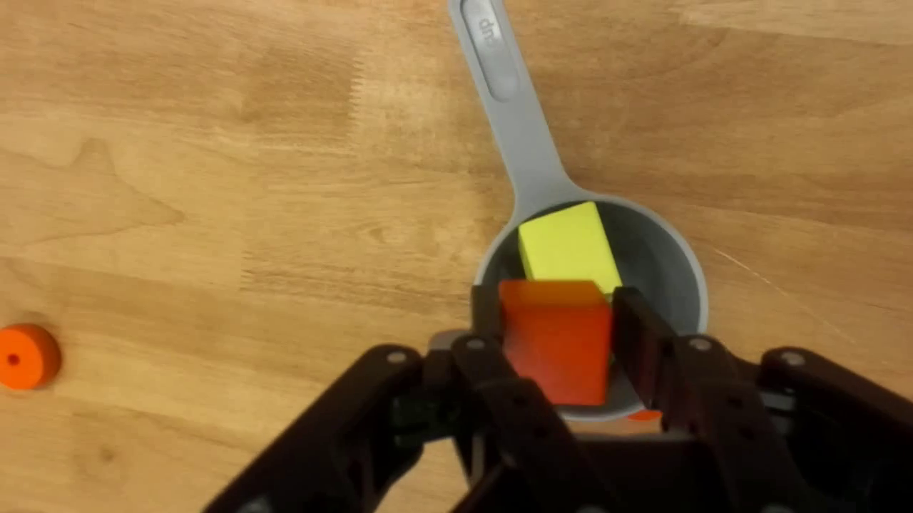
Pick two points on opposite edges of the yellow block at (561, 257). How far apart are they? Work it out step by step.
True size: about 3.2 cm
Endpoints: (524, 270), (608, 243)
Size in pixels = sqrt((608 - 524)^2 + (270 - 243)^2) = 88 px
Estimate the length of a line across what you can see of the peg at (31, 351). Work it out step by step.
True size: about 3.6 cm
Endpoints: (31, 323), (31, 389)
Size in pixels = 389 - 323 = 66 px
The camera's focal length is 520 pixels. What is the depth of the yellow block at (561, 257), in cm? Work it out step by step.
Depth = focal length * true size / size in pixels = 520 * 3.2 / 88 = 18.9 cm
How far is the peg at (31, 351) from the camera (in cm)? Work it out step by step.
Depth = focal length * true size / size in pixels = 520 * 3.6 / 66 = 28.4 cm
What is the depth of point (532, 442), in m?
0.09
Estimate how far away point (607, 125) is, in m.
0.24
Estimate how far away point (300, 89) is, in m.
0.26
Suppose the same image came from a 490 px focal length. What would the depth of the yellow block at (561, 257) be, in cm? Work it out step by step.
Depth = focal length * true size / size in pixels = 490 * 3.2 / 88 = 17.8 cm
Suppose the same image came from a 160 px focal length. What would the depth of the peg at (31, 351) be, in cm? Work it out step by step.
Depth = focal length * true size / size in pixels = 160 * 3.6 / 66 = 8.7 cm
